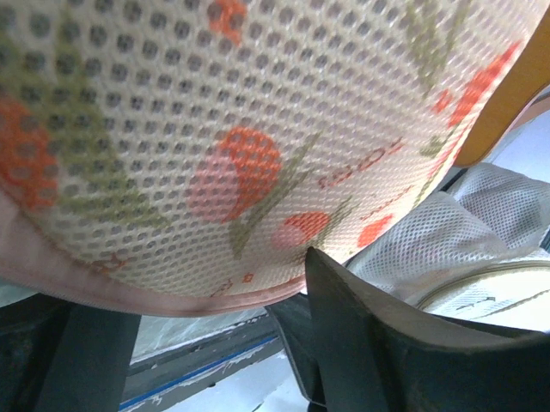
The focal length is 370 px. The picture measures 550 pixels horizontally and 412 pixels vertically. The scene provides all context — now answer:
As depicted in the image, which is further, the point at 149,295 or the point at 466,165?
the point at 466,165

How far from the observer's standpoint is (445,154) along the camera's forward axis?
146mm

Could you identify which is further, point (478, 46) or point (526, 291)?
point (526, 291)

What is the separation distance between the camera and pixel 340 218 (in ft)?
0.441

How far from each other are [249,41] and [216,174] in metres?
0.028

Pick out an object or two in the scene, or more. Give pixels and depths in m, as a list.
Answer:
- bag (223, 129): 0.071 m

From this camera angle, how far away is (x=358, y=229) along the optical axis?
0.505 feet

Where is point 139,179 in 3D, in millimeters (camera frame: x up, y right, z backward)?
(5, -25, -67)

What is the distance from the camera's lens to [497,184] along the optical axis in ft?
1.609

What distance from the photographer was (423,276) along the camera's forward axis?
38.7cm

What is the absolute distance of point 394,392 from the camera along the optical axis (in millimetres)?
65

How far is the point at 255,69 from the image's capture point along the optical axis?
6.5cm

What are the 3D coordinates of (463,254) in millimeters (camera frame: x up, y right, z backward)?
(-46, 178, -367)

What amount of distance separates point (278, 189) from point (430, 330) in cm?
4.7

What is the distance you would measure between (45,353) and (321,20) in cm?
8.1

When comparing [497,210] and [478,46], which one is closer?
[478,46]

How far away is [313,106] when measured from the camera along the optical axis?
0.266 feet

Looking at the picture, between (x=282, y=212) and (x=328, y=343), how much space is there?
0.134 feet
